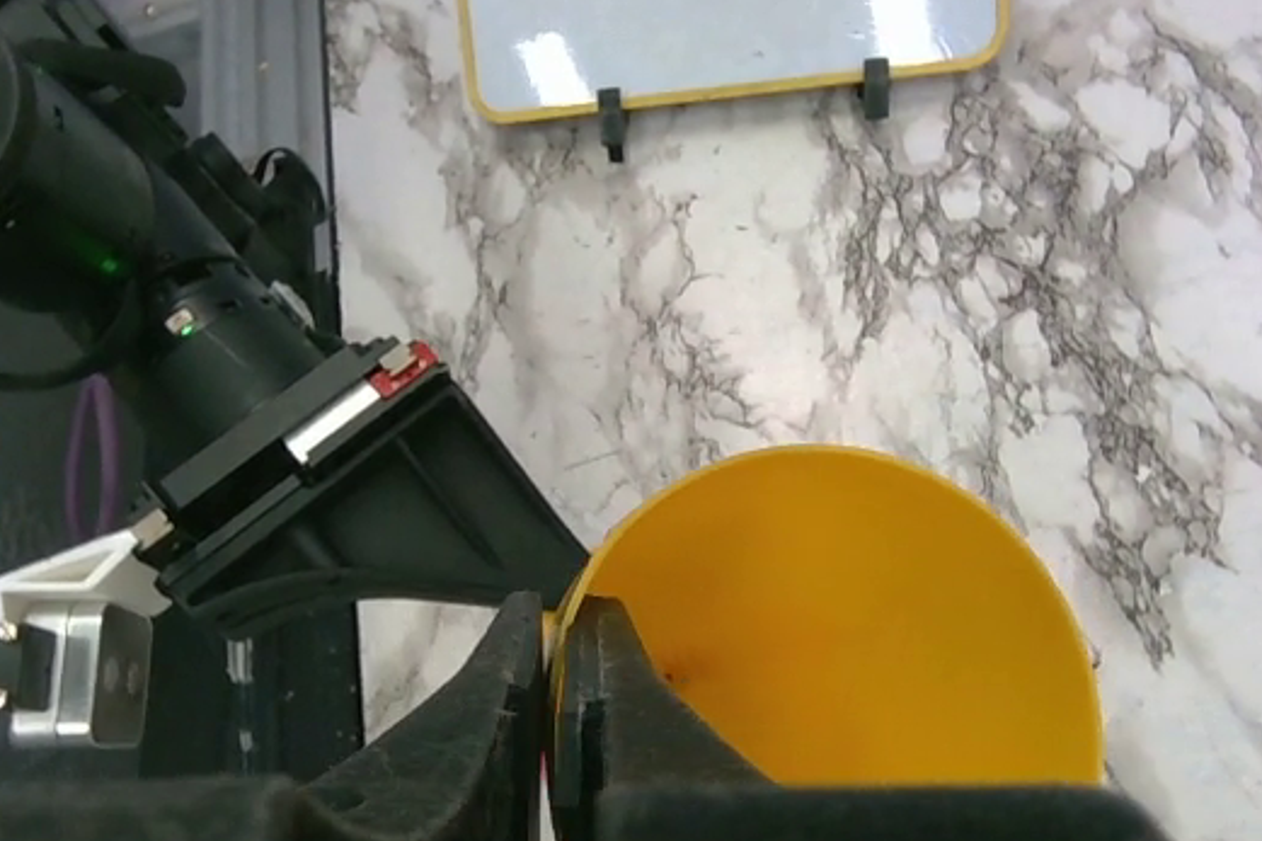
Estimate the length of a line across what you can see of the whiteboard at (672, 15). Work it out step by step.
Real span ≈ 30.0 cm
Edges: (461, 15), (1008, 15)
Span in the image = 1008 − 461 = 547 px
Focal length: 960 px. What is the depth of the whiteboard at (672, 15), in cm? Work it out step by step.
Distance from the camera = focal length × real span ÷ span in the image = 960 × 30.0 ÷ 547 = 52.7 cm
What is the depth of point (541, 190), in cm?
56.8
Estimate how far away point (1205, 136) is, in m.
0.492
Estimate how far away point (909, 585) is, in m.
0.166
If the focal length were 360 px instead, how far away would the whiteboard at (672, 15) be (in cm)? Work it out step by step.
Distance from the camera = focal length × real span ÷ span in the image = 360 × 30.0 ÷ 547 = 19.7 cm
